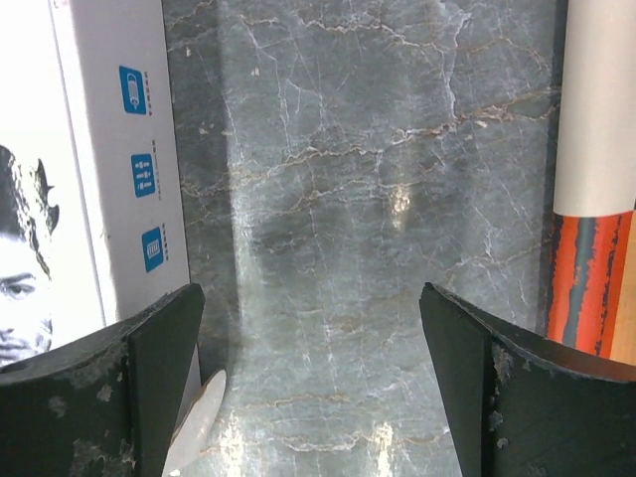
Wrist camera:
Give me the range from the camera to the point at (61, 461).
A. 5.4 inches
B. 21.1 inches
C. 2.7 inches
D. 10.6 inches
C
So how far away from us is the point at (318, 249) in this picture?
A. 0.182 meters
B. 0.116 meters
A
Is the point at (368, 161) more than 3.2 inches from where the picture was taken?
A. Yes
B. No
A
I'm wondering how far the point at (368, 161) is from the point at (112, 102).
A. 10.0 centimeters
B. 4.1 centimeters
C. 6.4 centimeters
A
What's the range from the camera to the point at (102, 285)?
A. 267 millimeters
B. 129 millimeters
B
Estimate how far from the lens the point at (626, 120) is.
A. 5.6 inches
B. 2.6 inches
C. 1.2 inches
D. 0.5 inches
A
